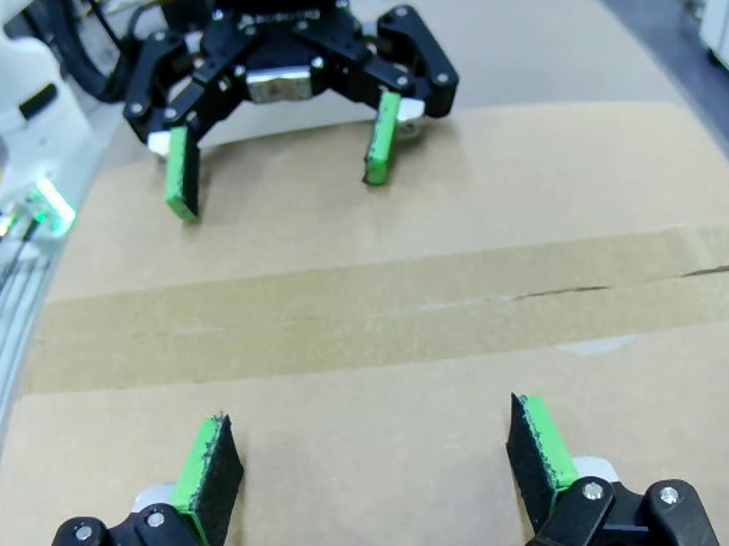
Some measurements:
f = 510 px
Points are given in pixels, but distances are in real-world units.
- direct distance the spot at pixel x=300, y=108–the spot at pixel x=726, y=342: 41.4 cm
- direct distance the spot at pixel x=485, y=172–the spot at pixel x=109, y=369: 17.9 cm
- direct distance the spot at pixel x=668, y=535–the spot at pixel x=626, y=221: 15.1 cm
- depth reading for the spot at pixel x=726, y=342: 15.2 cm
- far object the spot at pixel x=300, y=108 vs the spot at pixel x=668, y=535: the spot at pixel x=300, y=108
- the spot at pixel x=328, y=253 z distance from camera: 19.7 cm
- nearer of the spot at pixel x=485, y=172 and the spot at pixel x=109, y=369: the spot at pixel x=109, y=369
